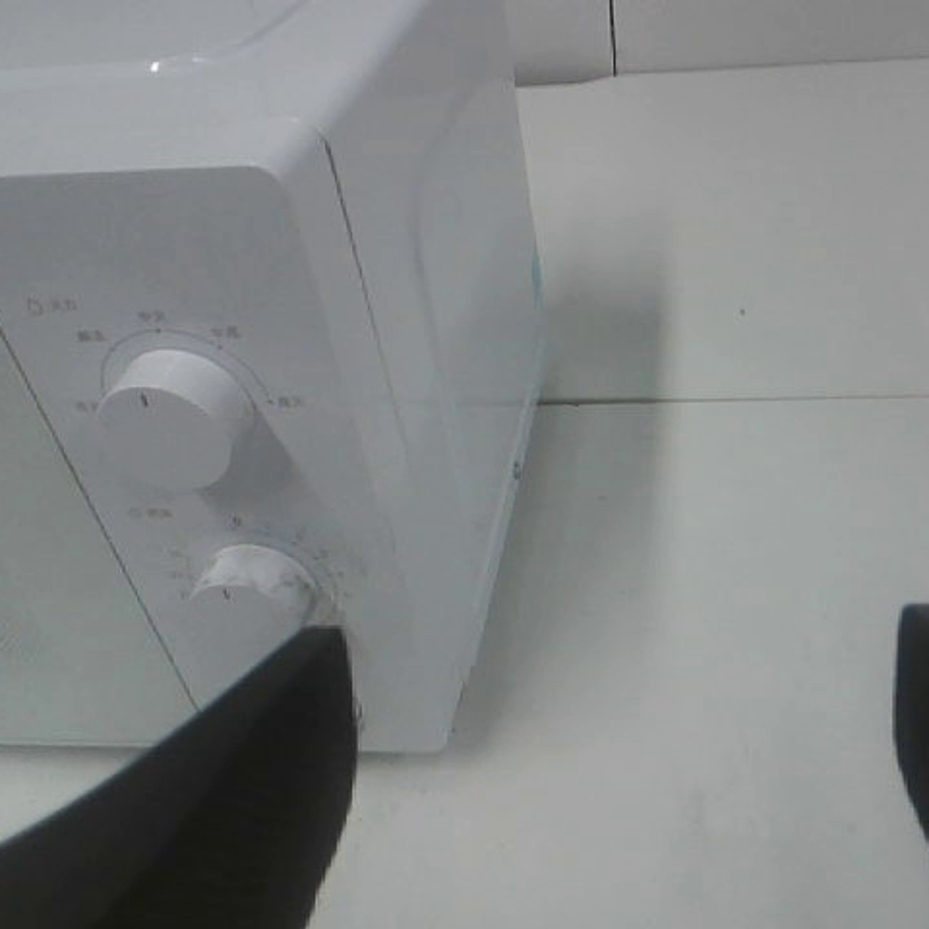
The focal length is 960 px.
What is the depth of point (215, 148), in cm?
21.5
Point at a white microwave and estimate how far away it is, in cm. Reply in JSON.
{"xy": [268, 304], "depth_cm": 22.5}
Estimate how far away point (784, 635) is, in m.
0.379
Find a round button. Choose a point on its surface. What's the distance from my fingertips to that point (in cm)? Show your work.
Where the fingertips would meet: at (611, 679), depth ≈ 12.0 cm
Round button: at (177, 415), depth ≈ 22.7 cm
Forward = object depth - fingertip depth = 22.7 - 12.0 = 10.7 cm
Right of the fingertips ≈ -10.1 cm
Down from the fingertips ≈ -3.4 cm
Total distance = sqrt(forward^2 + right^2 + down^2) = sqrt(10.7^2 + (-10.1)^2 + (-3.4)^2) = 15.1 cm
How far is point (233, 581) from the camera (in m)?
0.262
